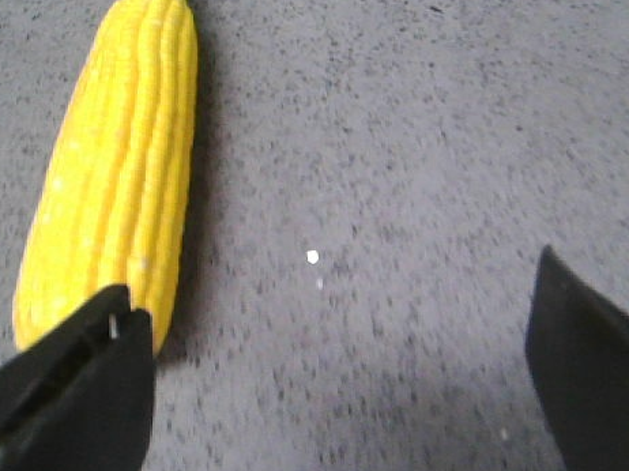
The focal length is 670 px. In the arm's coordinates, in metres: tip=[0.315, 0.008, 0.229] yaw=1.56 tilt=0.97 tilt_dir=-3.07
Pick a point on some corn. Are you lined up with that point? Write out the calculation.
Corn: pixel (106, 226)
Spot straight below the gripper: (384, 457)
Error right in the image ≈ -0.083 m
Error up in the image ≈ 0.063 m
Image right, in the arm's axes = (cos(yaw), sin(yaw)) = (cos(1.56), sin(1.56)) = (0.011, 1.000)
Image up, in the arm's axes = (-sin(yaw), cos(yaw)) = (-1.000, 0.011)
Move = error right · image right + error up · image up = -0.083 · (0.011, 1.000) + 0.063 · (-1.000, 0.011) = (-0.064, -0.082) m
Goal = tip + move = (0.315, 0.008) + (-0.064, -0.082) = (0.251, -0.074) m
Distance to move = √((-0.064)² + (-0.082)²) = 0.104 m
Lined up (within 0.02 m)? 0.104 ≥ 0.02, so no
